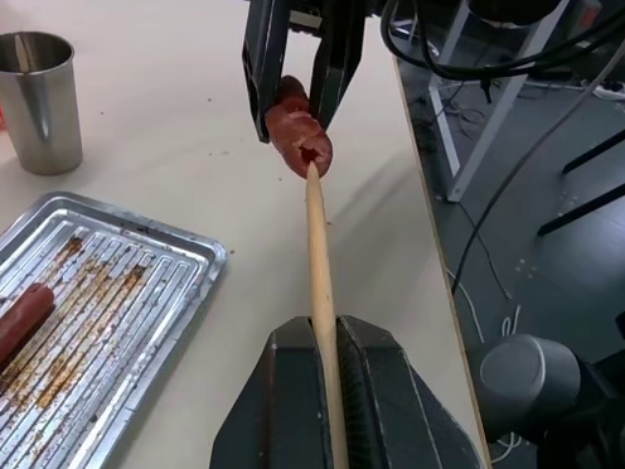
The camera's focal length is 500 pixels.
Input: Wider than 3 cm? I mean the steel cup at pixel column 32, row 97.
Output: Yep.
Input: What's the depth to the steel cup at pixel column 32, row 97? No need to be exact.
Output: 33 cm.
